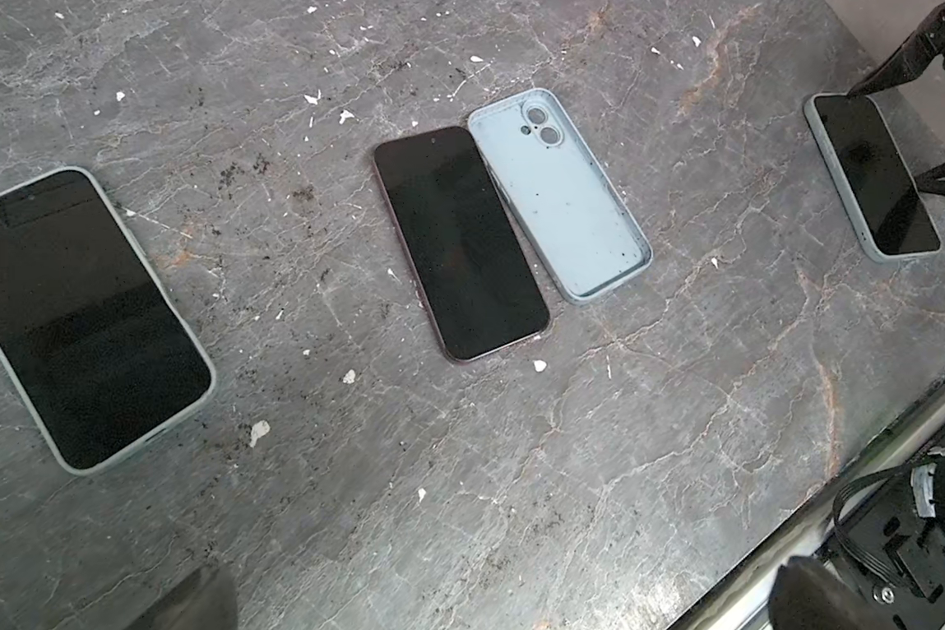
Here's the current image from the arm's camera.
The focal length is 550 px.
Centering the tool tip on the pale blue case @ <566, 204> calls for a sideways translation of 0.05m right.
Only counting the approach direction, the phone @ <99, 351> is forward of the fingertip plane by 0.17m.
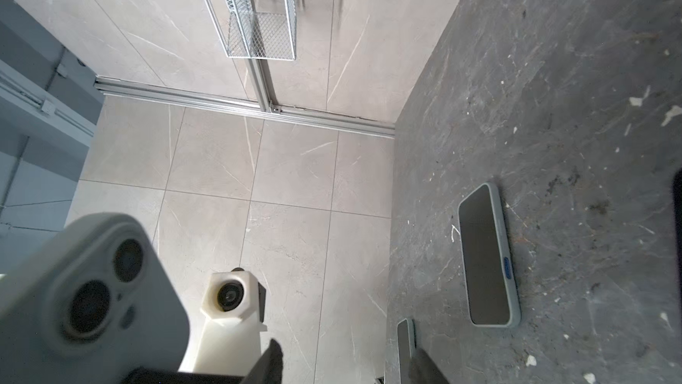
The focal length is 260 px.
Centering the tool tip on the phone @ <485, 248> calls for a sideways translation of 0.16m right.
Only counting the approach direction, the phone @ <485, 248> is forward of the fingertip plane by 0.18m.
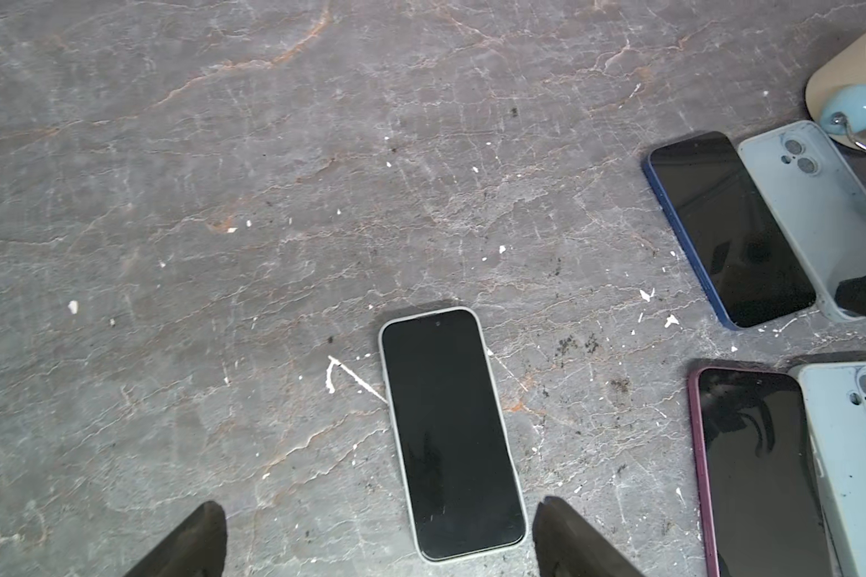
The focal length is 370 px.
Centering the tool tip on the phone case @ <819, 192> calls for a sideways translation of 0.36m right.
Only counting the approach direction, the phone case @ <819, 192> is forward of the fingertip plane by 0.25m.
